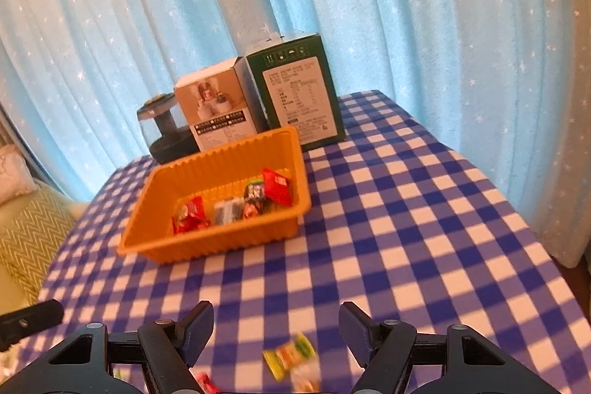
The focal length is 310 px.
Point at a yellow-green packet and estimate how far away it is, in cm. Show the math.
Position in the image: (298, 349)
Opposite edges: (268, 368), (310, 343)
Span in pixels = √((310 - 268)² + (368 - 343)²) = 49 px
Actual span ≈ 4.6 cm
Depth = focal length × actual span / span in pixels = 310 × 4.6 / 49 = 29.1 cm
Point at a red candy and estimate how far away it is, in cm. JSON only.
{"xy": [275, 188], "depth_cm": 44.5}
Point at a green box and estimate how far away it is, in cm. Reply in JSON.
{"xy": [289, 70], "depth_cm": 46.2}
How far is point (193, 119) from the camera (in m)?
0.601
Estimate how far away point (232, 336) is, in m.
0.323
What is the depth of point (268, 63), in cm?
45.3
